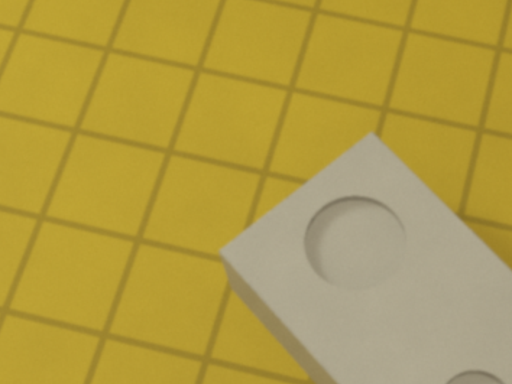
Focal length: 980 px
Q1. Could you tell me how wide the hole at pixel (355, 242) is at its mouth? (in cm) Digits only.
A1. 3.4

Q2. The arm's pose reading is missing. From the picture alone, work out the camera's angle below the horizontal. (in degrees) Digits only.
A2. 64

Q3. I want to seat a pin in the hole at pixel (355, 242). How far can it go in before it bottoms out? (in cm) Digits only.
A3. 0.4

